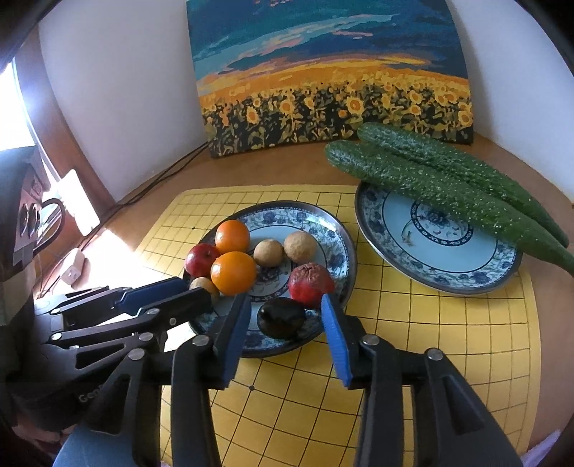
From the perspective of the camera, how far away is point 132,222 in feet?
1.05

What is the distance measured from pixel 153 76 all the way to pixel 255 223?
0.43 m

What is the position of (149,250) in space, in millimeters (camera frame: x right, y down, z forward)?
(-180, 12, 247)

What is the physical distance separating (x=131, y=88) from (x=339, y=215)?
0.50m

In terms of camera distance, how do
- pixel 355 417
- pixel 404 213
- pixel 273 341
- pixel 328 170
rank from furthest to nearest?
pixel 328 170
pixel 404 213
pixel 273 341
pixel 355 417

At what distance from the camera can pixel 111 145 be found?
1.147 feet

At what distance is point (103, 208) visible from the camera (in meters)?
0.39

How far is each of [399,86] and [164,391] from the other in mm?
468

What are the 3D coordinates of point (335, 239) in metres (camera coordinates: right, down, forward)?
(0.039, -0.001, 0.177)

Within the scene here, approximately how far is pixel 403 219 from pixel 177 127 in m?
0.48

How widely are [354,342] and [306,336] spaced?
0.06 meters

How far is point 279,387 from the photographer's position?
0.394 ft

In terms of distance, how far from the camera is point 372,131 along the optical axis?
21.0cm

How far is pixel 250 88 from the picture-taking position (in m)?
0.30

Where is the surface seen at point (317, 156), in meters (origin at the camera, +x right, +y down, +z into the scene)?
(0.043, -0.124, 0.303)

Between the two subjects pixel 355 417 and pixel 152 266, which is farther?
pixel 152 266

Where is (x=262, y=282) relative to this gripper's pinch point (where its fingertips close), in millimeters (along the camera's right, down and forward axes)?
(-21, -4, 44)

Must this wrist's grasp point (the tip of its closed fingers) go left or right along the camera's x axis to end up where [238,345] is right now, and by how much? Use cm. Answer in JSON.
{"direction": "left", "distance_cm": 2.3}

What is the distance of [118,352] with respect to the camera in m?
0.06

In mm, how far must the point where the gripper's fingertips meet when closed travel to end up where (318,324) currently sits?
25

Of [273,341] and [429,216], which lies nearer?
[273,341]

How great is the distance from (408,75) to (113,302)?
17.61 inches

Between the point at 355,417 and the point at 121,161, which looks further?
the point at 121,161

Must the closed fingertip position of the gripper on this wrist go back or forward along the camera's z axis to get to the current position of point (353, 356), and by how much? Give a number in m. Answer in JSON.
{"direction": "back", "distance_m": 0.060}

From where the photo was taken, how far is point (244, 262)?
158mm

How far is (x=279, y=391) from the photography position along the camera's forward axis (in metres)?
0.12

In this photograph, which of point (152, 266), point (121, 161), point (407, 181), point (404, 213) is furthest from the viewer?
point (121, 161)
